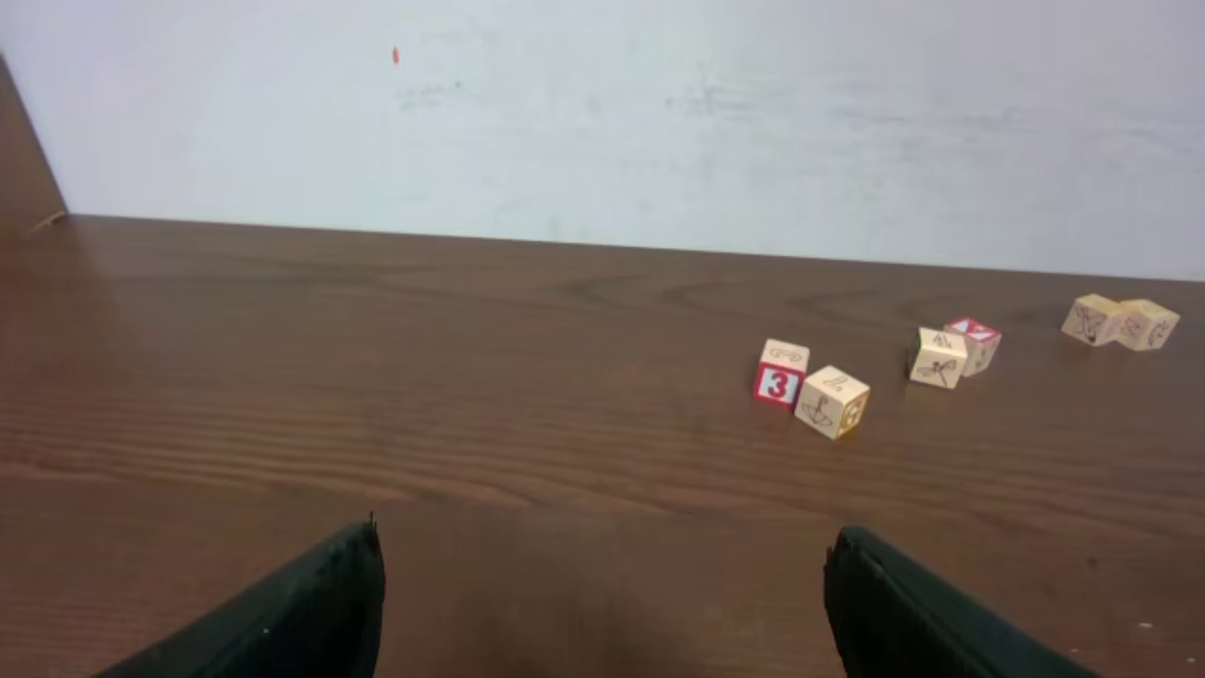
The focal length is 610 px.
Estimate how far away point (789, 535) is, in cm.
31.5
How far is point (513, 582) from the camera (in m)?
0.284
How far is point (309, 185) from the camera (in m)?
0.597
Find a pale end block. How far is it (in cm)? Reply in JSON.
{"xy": [938, 360], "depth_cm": 42.1}
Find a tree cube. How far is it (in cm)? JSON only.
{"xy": [835, 396], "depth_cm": 36.8}
